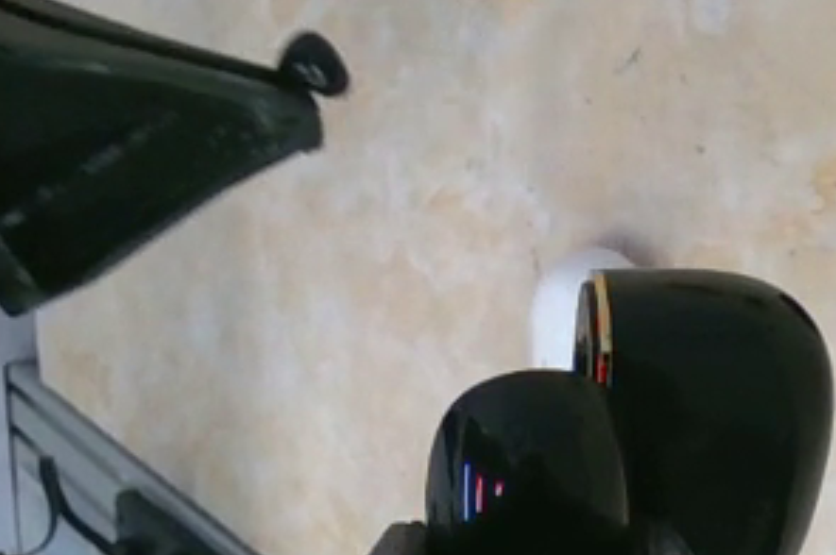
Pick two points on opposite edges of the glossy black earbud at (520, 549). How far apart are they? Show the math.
True size ≈ 2.1 cm
Endpoints: (429, 549), (627, 549)
Size in pixels = 627 − 429 = 198 px
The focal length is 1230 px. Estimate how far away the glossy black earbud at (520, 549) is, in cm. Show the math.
Depth = focal length × true size / size in pixels = 1230 × 2.1 / 198 = 13.0 cm
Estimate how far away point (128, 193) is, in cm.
29.1
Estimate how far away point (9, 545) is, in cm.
83.9
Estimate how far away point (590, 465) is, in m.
0.127
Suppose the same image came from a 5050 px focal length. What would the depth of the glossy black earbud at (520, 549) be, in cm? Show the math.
Depth = focal length × true size / size in pixels = 5050 × 2.1 / 198 = 53.6 cm
